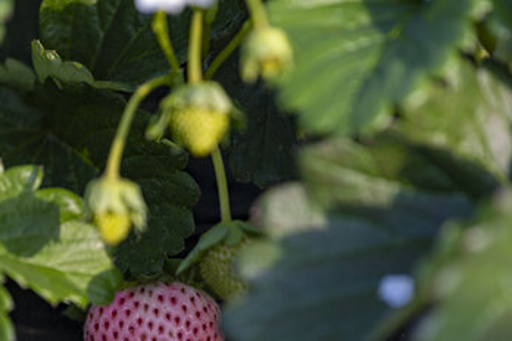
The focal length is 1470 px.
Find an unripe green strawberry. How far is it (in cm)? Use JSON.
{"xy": [196, 116], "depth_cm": 32.7}
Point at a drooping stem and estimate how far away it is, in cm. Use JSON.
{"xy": [127, 124], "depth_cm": 33.0}
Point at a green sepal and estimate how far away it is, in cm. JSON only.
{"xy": [219, 238], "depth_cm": 38.1}
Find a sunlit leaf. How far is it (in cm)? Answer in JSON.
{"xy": [13, 231], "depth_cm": 36.3}
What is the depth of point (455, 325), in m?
0.29
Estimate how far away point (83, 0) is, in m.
0.41
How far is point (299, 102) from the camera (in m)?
0.32
